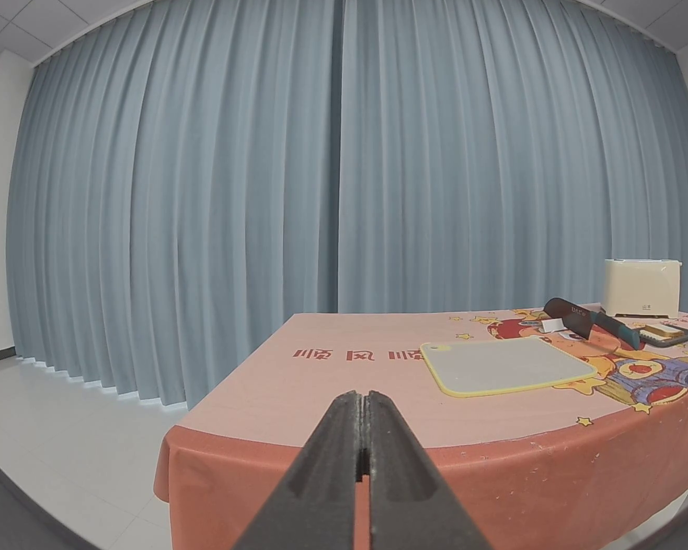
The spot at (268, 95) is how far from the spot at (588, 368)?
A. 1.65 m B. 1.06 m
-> A.
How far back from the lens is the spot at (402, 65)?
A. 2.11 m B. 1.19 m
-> B.
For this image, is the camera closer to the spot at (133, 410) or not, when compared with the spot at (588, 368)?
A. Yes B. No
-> B.
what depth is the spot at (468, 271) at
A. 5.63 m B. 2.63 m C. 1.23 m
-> C.
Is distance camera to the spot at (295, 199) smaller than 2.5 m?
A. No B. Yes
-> B.
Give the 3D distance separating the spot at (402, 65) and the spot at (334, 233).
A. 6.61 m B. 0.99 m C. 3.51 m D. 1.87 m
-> B.
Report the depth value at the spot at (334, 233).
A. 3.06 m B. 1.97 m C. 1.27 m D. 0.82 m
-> C.
